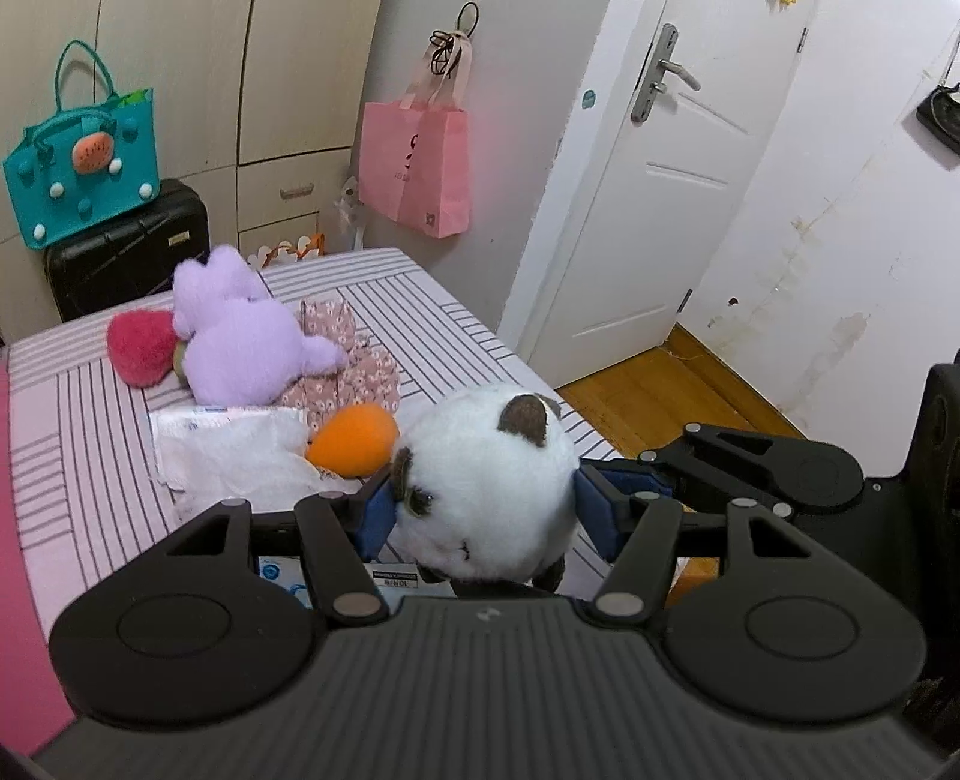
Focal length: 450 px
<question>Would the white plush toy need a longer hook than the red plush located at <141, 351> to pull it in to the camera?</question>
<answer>No.</answer>
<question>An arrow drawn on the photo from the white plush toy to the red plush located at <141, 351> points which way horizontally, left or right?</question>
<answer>Left.</answer>
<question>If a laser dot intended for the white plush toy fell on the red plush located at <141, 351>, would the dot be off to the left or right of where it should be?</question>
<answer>Left.</answer>
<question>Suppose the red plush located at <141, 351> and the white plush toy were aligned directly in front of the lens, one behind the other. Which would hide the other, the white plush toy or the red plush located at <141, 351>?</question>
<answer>The white plush toy.</answer>
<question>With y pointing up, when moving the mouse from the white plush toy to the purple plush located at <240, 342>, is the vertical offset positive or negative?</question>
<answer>Positive.</answer>
